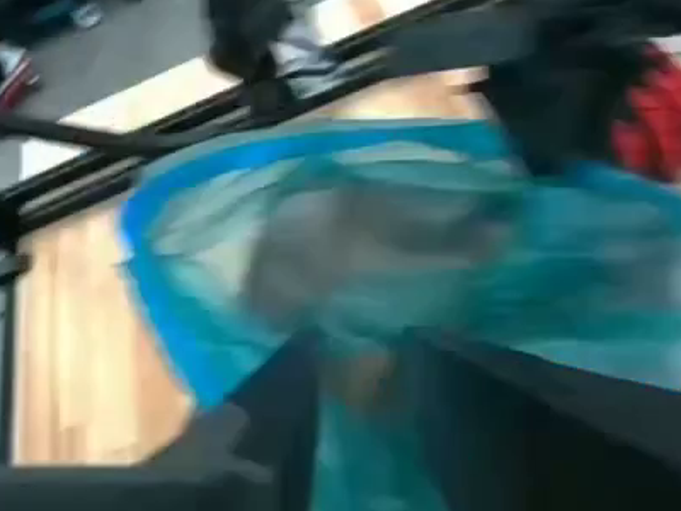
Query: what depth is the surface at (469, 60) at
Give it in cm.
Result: ~21 centimetres
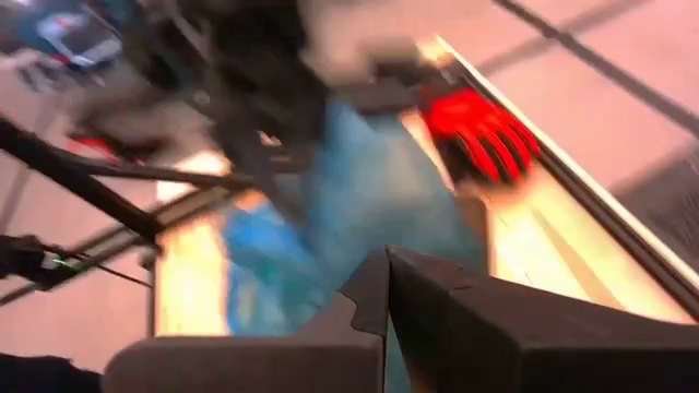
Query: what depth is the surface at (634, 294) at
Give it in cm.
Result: ~44 centimetres
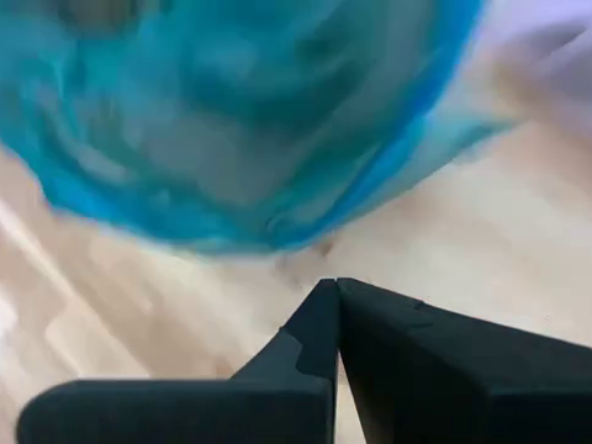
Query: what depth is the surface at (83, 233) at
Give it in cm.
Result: ~39 centimetres
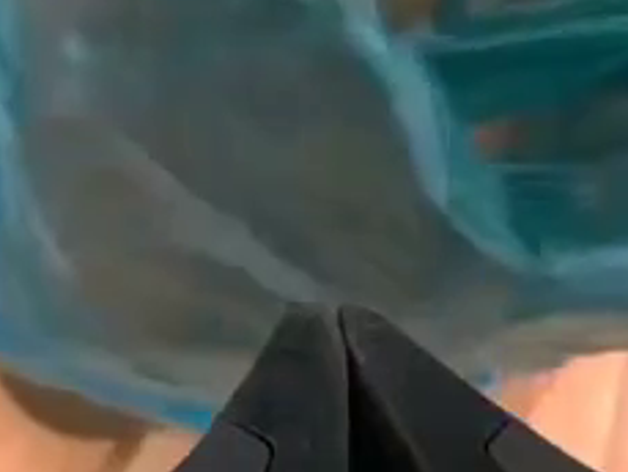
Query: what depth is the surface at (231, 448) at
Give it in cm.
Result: ~7 centimetres
